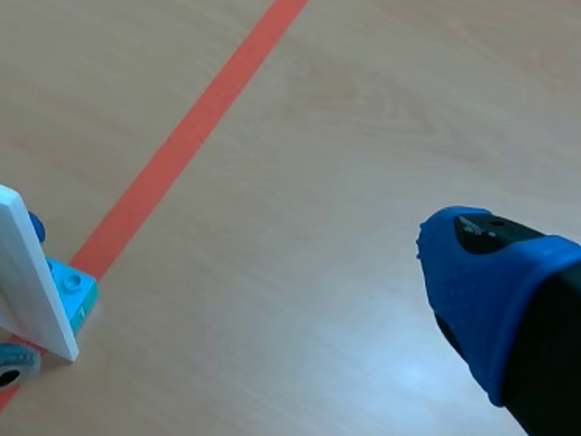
The spot at x=366, y=47 or the spot at x=154, y=136, farther from camera? Reply in plain English.
=> The spot at x=366, y=47 is further.
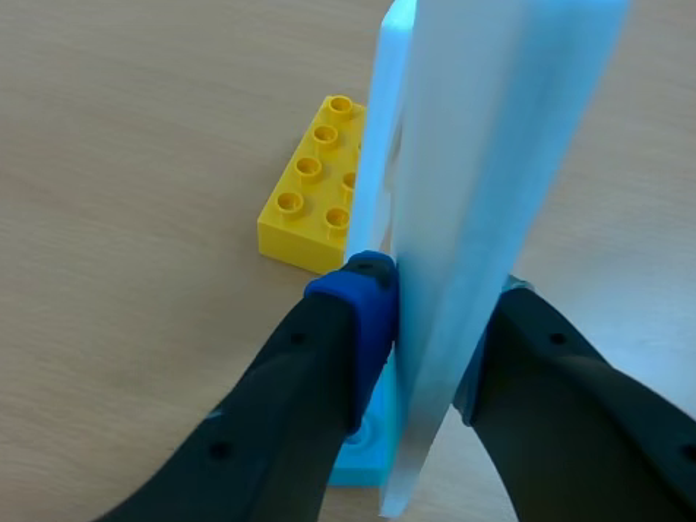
The spot at x=337, y=350 or the spot at x=288, y=76, farther from camera? Reply in plain English.
=> The spot at x=288, y=76 is further.
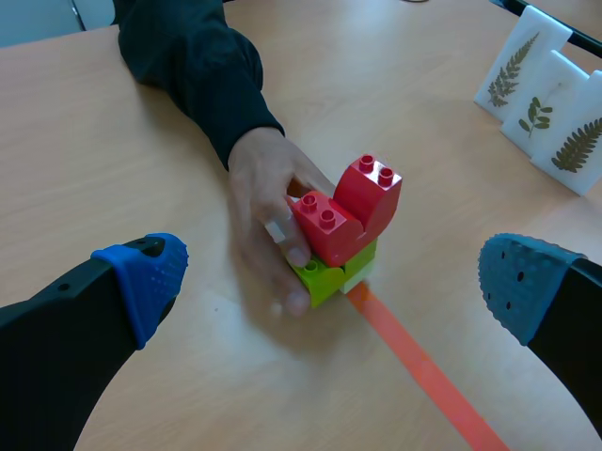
The spot at x=159, y=173 or the spot at x=304, y=394, farther from camera? Reply in plain English.
=> The spot at x=159, y=173 is further.
